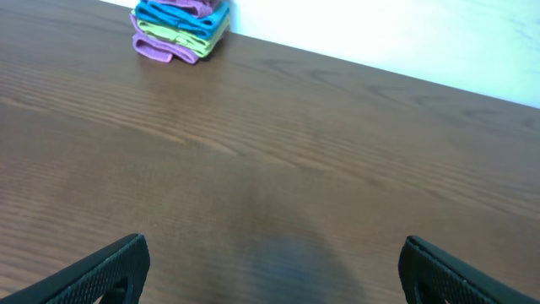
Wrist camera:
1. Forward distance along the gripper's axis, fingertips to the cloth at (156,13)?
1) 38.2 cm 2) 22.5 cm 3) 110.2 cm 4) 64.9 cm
1
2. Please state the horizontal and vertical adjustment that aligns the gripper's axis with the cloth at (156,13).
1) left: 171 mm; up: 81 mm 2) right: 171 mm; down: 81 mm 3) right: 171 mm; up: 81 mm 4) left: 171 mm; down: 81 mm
1
